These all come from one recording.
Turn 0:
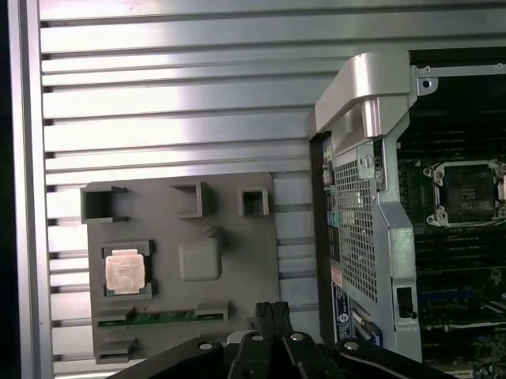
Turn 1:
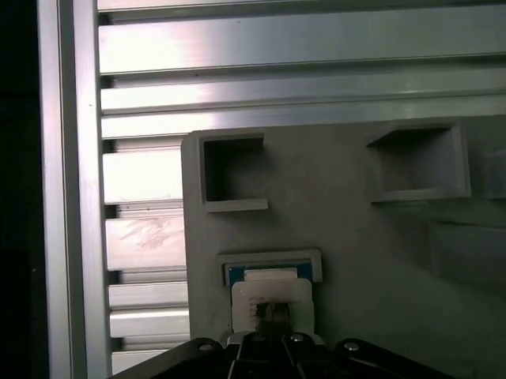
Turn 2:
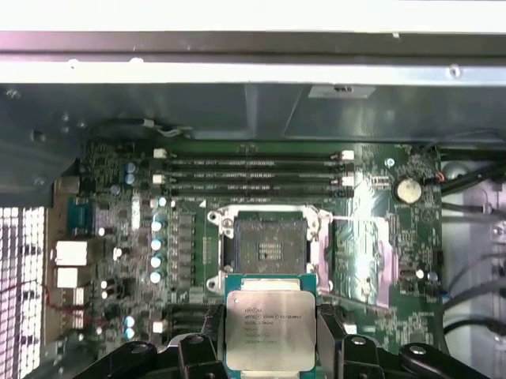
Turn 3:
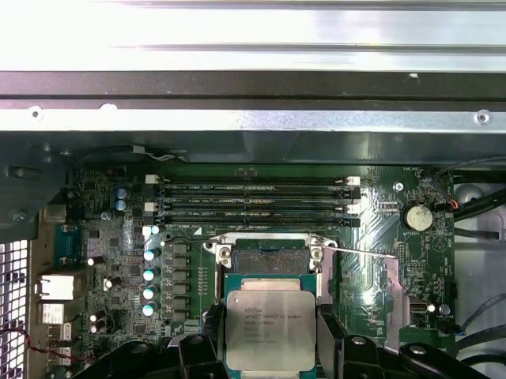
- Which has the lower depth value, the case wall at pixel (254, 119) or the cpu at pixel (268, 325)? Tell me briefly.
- The case wall is nearer.
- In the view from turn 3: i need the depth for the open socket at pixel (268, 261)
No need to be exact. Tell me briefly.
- Its depth is about 24 centimetres.
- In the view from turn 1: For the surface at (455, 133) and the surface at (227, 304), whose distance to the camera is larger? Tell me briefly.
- The surface at (227, 304).
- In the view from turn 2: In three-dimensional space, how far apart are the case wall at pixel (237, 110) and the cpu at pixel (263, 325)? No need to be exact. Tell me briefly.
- Close to 12 centimetres.
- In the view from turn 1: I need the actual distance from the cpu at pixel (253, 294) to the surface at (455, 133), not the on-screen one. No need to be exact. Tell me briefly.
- That's roughly 13 centimetres.
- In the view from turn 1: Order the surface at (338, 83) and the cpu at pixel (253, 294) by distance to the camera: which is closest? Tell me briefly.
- The cpu at pixel (253, 294), I think.
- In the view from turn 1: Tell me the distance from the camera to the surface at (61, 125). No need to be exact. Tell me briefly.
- Close to 19 centimetres.
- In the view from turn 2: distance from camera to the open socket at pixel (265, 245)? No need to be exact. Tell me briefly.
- Its depth is about 26 centimetres.
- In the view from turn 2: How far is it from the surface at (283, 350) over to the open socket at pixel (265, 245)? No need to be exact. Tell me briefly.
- That's roughly 11 centimetres.
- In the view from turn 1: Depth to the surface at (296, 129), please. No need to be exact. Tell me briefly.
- Looks like 18 centimetres.
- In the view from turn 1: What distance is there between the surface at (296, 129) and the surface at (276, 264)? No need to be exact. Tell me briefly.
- About 8 centimetres.
